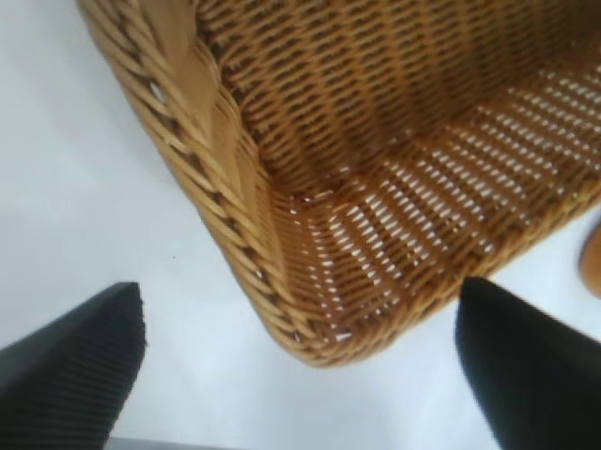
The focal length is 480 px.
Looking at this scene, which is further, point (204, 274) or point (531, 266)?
point (531, 266)

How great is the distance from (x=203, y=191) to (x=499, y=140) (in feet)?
0.605

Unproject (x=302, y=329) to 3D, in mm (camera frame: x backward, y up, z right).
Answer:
(-191, -46, -1)

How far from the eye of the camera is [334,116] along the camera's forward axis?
25.2cm

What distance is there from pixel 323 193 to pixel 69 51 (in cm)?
14.0

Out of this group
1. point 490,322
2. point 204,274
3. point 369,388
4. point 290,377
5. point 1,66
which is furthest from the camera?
point 369,388

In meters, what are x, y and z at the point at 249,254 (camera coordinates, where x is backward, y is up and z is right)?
(-0.171, -0.015, -0.020)

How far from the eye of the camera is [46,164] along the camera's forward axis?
0.657 feet

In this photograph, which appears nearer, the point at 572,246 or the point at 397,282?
the point at 397,282

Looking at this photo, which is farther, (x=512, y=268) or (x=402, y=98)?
(x=512, y=268)

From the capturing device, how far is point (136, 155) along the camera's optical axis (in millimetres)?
213

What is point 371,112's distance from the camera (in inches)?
10.23

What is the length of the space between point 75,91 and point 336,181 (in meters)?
0.136

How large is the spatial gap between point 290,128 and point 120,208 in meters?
0.090

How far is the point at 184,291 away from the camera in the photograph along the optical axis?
24.8 cm

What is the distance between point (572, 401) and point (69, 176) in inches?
7.73

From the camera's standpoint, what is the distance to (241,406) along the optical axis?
31.5cm

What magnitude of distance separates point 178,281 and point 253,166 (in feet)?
0.232

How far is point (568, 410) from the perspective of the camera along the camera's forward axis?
0.257 feet

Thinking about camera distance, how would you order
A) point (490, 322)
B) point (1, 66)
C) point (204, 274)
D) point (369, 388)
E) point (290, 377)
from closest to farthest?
point (490, 322), point (1, 66), point (204, 274), point (290, 377), point (369, 388)

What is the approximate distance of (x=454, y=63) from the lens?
0.268 m

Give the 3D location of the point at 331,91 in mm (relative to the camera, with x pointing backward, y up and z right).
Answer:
(-245, 61, 13)

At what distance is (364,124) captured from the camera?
26.1 centimetres
